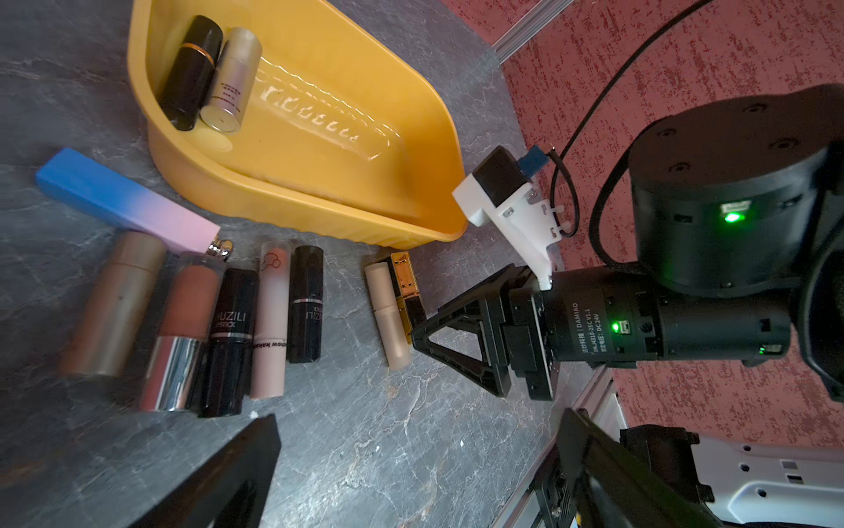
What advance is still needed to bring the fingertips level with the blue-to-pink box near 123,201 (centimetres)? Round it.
8
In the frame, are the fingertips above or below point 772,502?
above
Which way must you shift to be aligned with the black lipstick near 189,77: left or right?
left
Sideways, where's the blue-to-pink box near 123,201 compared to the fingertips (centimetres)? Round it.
left: 15
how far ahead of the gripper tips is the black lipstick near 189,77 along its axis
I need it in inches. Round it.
6
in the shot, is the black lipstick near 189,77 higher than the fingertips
yes
